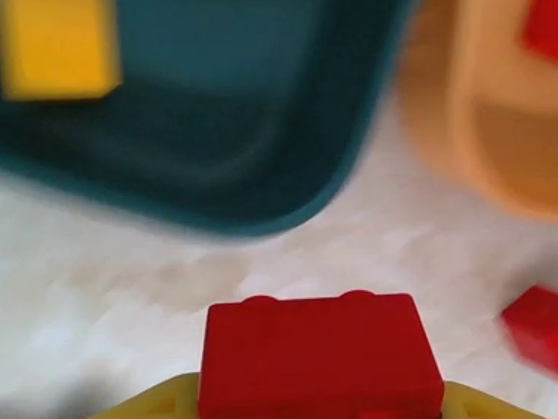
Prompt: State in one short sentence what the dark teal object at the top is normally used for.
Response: It is normally used for holding things.

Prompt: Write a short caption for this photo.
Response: Sorting colourful pieces into containers

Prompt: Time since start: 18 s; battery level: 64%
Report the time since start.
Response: The time since start is 18 s.

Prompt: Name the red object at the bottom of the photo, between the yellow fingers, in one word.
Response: Brick

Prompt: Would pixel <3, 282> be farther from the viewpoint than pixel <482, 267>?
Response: No

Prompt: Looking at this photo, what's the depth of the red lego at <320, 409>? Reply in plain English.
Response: Seen from the camera, the red lego at <320, 409> lies at a depth of 7 cm.

